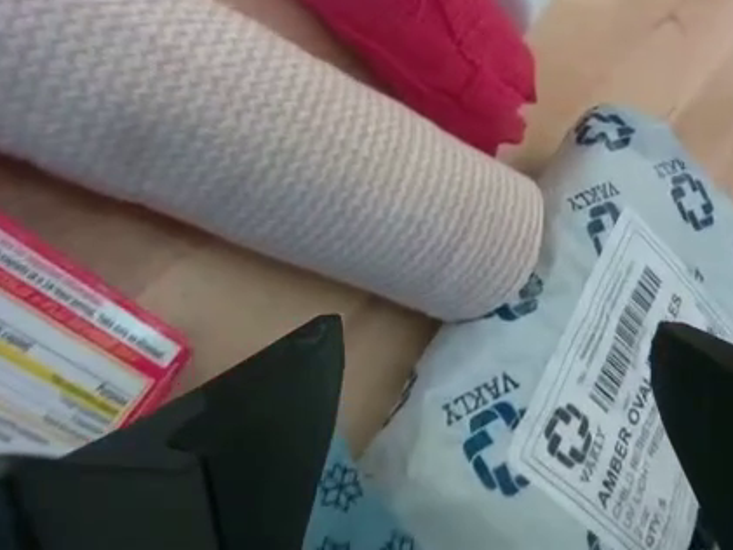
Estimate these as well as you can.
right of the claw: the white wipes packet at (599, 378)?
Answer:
Yes.
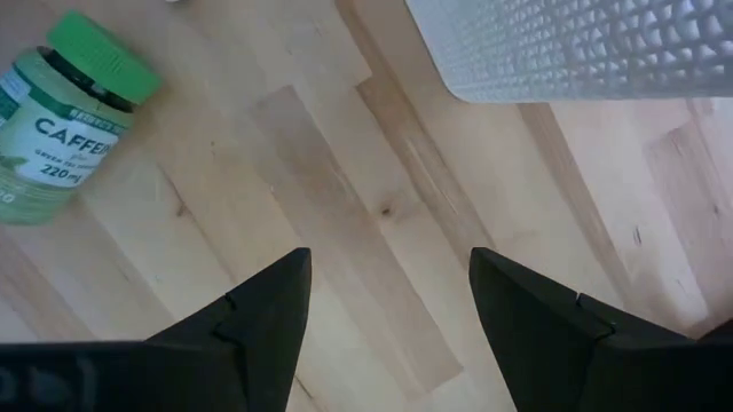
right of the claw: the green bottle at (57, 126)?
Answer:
No.
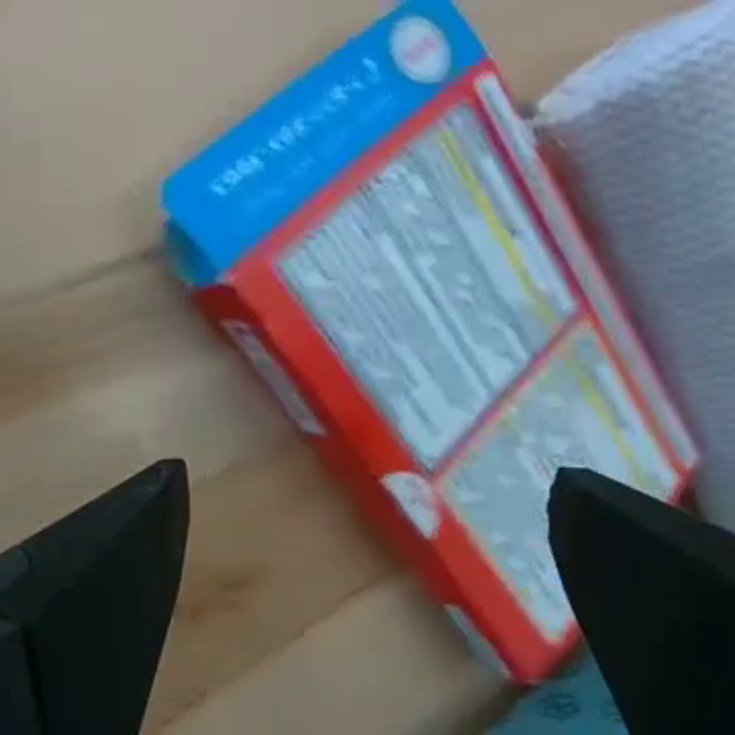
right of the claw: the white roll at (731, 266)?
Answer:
Yes.
